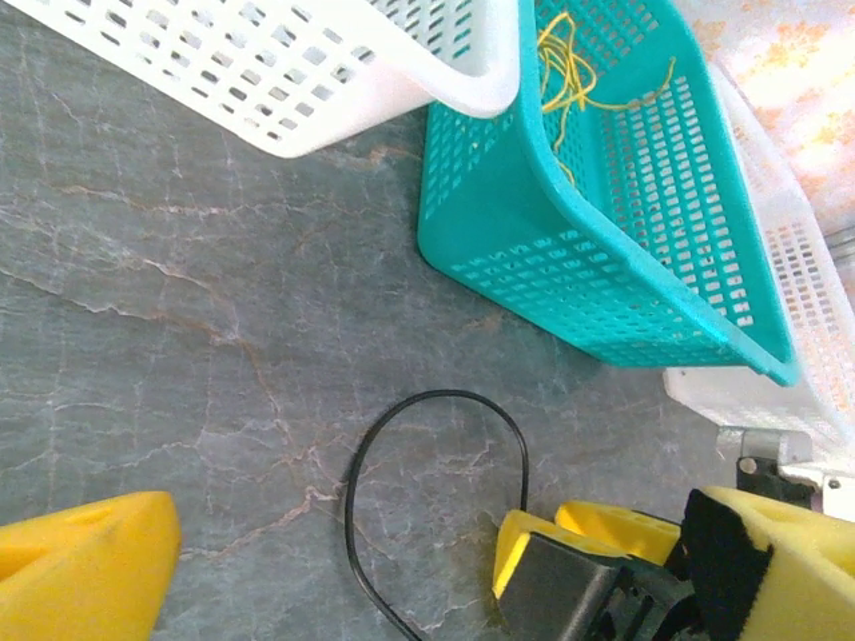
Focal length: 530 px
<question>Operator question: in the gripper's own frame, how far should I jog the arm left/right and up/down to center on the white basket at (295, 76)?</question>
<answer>Left by 0.045m; up by 0.070m</answer>
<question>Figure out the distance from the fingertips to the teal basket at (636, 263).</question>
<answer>About 0.150m</answer>
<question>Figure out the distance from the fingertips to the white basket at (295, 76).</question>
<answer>About 0.150m</answer>
